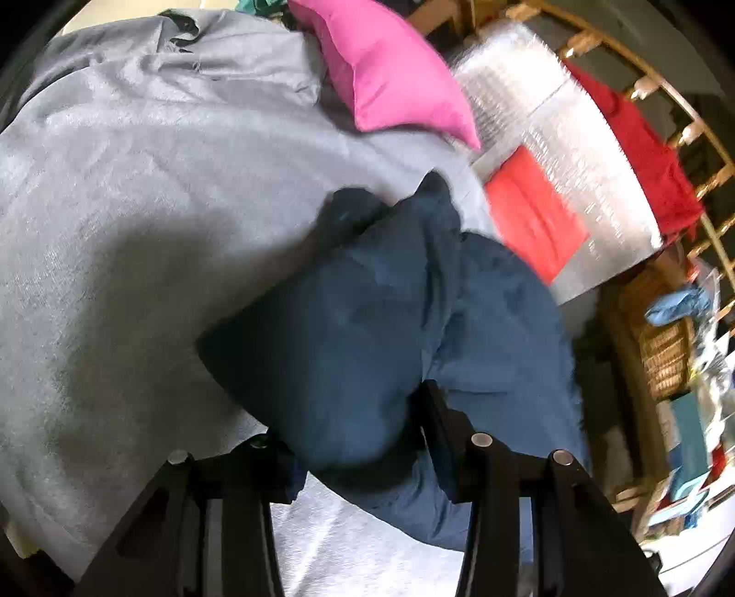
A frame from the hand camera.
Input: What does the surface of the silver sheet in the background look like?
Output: It is shiny and metallic, with a bumpy, crinkled texture.
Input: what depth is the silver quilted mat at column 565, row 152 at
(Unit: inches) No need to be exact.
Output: Estimated at 26 inches.
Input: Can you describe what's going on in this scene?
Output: A dark blue piece of fabric lies crumpled on a grey cloth-covered surface, with black gripper jaws in front of it. Behind it are a bright pink cushion, a shiny silver sheet and some red fabric. Wooden furniture and assorted clutter fill the right side.
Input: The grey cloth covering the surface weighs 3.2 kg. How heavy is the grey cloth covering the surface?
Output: 3.2 kg
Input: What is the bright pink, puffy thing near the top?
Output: A pillow or cushion
